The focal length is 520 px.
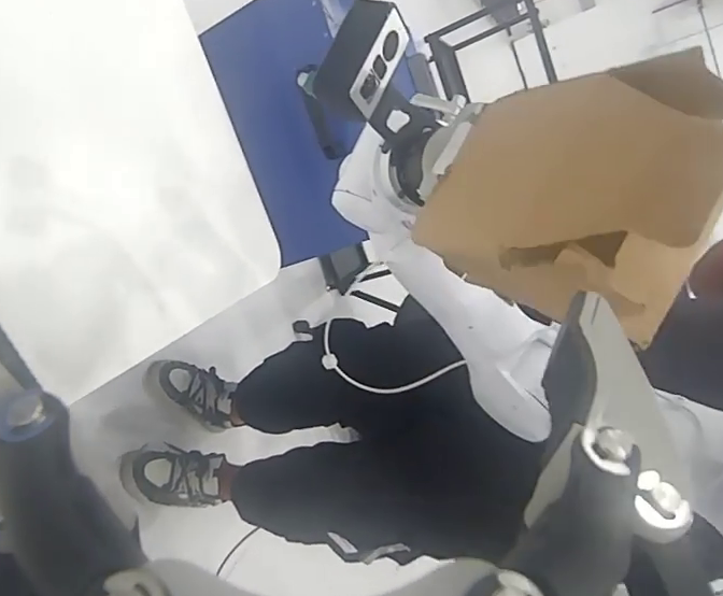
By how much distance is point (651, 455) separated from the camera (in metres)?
0.095

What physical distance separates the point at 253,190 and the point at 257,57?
0.220 meters

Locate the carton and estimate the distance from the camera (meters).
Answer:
[592, 181], 0.171 meters

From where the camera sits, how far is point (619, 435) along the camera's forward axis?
91 millimetres

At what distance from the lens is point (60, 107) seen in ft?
1.516

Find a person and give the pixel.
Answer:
(345,405)

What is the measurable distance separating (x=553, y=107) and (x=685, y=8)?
8075 millimetres

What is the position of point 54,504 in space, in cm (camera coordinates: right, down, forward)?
(-3.9, 2.6, 6.2)

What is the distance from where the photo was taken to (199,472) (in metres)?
1.286

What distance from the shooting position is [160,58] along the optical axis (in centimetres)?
60.7

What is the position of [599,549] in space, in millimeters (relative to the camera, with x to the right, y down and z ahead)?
(31, 33, 70)

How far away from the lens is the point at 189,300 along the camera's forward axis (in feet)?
1.849

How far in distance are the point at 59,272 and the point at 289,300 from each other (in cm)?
159.8

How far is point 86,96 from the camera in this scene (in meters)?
0.492

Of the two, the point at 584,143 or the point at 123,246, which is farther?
the point at 123,246

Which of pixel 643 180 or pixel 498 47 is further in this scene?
pixel 498 47

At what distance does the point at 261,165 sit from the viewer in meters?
0.799

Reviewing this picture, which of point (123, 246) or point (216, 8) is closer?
point (123, 246)

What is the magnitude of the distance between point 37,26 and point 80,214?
192 mm
